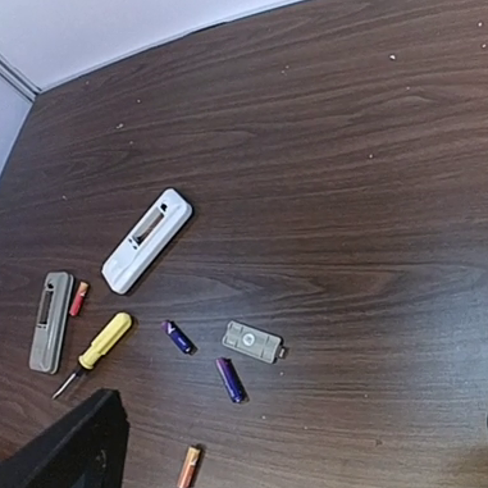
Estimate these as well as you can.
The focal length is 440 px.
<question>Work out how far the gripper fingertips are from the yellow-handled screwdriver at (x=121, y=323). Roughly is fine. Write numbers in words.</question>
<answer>forty centimetres</answer>
